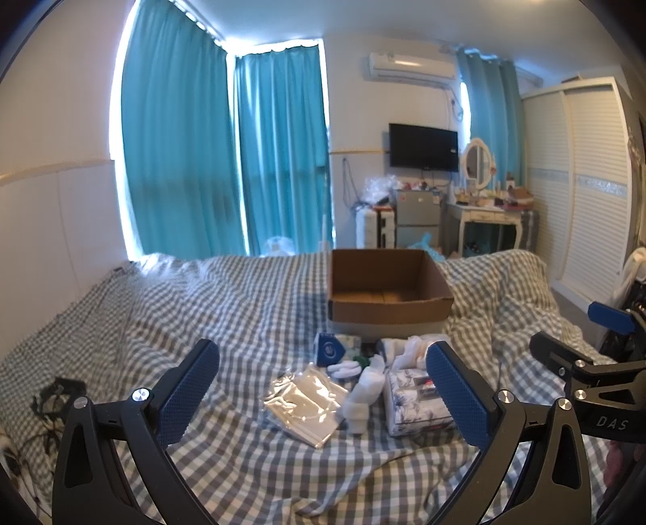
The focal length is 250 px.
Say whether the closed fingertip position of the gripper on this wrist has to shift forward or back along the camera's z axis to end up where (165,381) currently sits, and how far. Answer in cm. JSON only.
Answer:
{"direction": "back", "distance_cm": 5.7}

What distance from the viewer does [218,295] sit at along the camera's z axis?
0.567 metres

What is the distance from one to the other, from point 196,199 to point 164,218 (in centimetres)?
39.5

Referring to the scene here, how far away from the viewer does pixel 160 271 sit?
2.336 ft

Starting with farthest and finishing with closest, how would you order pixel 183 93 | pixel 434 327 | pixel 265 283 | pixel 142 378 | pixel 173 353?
pixel 183 93
pixel 265 283
pixel 434 327
pixel 173 353
pixel 142 378

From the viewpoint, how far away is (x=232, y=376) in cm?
35.5

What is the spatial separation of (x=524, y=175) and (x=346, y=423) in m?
3.007

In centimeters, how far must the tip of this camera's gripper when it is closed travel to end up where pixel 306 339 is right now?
32.0

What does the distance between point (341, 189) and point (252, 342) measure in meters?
2.045

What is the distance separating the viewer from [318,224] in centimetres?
244.0

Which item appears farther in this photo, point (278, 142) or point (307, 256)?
point (278, 142)

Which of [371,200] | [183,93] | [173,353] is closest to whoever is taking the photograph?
[173,353]

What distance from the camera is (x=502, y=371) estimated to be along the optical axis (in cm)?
30.5

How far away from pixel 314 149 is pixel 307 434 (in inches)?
92.93

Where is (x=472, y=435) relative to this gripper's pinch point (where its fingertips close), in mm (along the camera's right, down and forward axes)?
(53, 22, -69)

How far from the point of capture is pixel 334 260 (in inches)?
21.08

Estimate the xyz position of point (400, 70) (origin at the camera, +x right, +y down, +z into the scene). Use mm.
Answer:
(722, -1837, 1631)

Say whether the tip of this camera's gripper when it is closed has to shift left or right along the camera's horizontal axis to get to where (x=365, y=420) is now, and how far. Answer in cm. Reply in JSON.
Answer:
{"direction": "right", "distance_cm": 5.7}

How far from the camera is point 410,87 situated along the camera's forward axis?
5.825 ft

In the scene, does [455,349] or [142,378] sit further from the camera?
[455,349]

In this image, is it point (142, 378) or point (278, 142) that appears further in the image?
point (278, 142)

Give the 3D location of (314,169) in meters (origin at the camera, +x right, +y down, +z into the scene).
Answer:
(-0.064, -0.985, 2.252)

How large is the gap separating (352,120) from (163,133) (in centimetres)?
162.0

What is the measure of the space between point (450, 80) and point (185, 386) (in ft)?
9.206

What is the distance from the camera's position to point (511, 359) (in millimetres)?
311

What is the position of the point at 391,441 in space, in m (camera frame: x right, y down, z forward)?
(0.086, 0.209, 0.248)

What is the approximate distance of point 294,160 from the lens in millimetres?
2199
